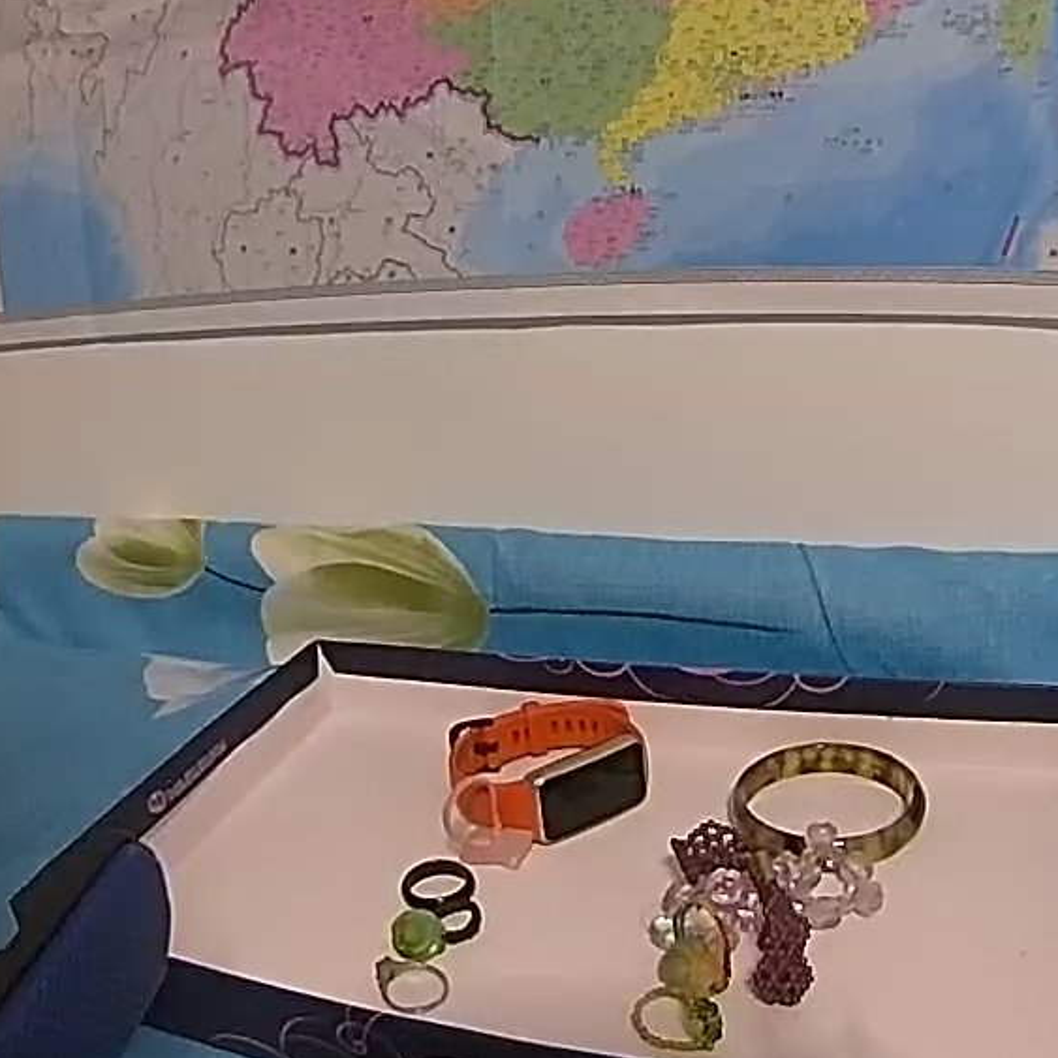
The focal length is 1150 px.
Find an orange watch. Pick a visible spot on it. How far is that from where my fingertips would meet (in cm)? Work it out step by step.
Where the fingertips would meet: pixel (638, 836), depth ≈ 12.9 cm
Orange watch: pixel (585, 758), depth ≈ 35.7 cm
Ahead = object depth - fingertip depth = 35.7 - 12.9 = 22.8 cm
Right of the fingertips ≈ -1.5 cm
Down from the fingertips ≈ 3.9 cm
Distance = sqrt(ahead^2 + right^2 + down^2) = sqrt(22.8^2 + (-1.5)^2 + 3.9^2) = 23.2 cm
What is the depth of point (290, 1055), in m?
0.26
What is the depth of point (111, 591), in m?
0.56
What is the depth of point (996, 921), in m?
0.30
